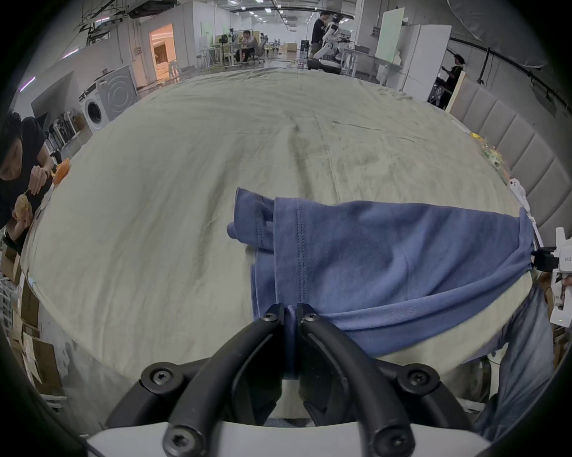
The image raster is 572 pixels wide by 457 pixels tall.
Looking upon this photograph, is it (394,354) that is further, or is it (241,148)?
(241,148)

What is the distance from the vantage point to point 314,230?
0.132 meters

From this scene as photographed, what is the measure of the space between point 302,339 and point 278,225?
0.259 ft

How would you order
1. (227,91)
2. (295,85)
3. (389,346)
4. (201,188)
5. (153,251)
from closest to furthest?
(389,346)
(153,251)
(201,188)
(227,91)
(295,85)

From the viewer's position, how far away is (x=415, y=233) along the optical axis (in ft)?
0.455

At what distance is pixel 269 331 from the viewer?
3.05 inches

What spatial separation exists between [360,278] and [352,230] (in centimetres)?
3.9

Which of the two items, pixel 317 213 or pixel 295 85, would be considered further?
pixel 295 85

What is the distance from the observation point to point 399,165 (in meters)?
0.222

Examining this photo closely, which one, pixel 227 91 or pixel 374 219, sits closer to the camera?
pixel 374 219

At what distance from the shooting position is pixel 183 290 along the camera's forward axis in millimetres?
118

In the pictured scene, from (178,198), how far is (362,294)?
19.6 cm

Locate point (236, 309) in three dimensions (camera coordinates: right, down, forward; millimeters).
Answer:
(-35, 58, 115)

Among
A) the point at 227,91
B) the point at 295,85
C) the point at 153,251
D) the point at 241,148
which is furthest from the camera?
the point at 295,85

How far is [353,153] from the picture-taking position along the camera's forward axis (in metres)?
0.224

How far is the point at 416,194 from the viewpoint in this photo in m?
0.191

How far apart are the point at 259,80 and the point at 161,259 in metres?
0.636

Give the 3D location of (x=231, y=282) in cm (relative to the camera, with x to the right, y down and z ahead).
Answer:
(-4.1, 4.1, 12.5)

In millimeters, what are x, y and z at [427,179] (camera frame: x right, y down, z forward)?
(223, -77, 213)

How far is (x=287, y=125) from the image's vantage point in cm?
25.7

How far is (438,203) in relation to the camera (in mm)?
187

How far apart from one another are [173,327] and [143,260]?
6.9 centimetres

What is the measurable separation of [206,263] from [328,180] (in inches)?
5.89
